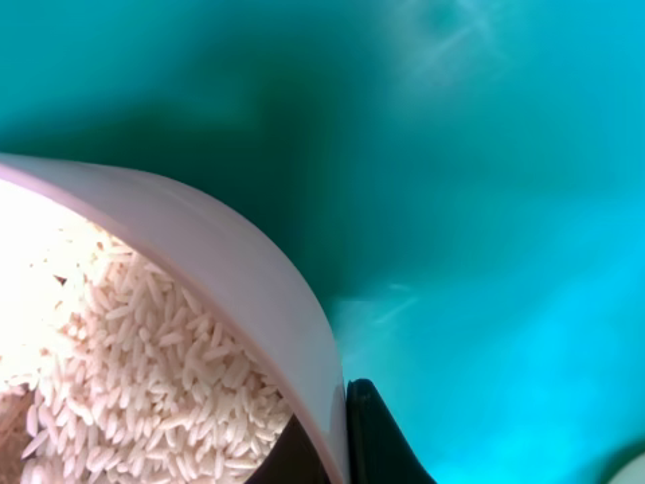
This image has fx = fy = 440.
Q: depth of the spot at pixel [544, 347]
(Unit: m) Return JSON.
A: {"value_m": 0.122}
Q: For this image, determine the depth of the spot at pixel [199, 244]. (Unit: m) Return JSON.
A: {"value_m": 0.078}
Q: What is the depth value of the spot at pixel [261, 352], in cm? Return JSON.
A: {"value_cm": 6.7}
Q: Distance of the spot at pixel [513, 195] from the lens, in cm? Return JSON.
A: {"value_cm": 10.8}
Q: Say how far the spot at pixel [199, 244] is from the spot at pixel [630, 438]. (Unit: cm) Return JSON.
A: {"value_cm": 14.4}
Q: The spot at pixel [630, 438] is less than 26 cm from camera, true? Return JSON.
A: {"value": true}
